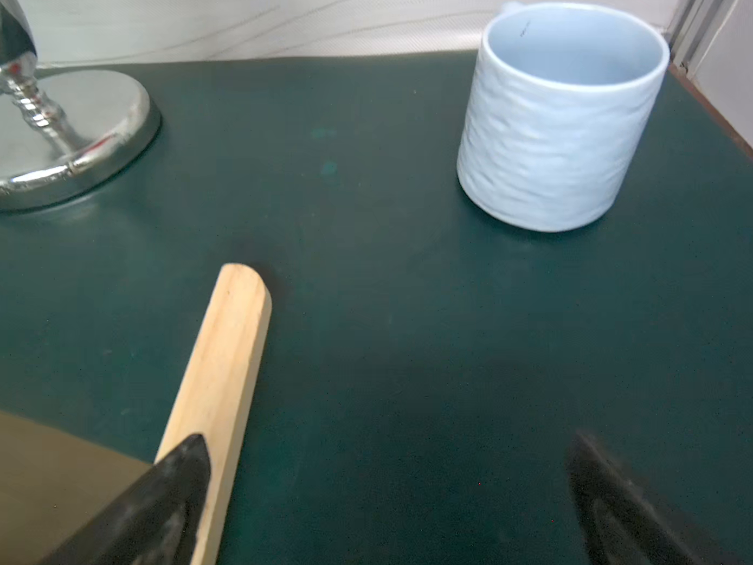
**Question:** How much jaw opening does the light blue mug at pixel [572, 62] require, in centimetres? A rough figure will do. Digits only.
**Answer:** 9

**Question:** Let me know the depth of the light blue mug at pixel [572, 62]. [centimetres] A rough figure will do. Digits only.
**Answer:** 23

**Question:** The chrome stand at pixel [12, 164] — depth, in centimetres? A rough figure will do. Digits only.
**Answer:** 27

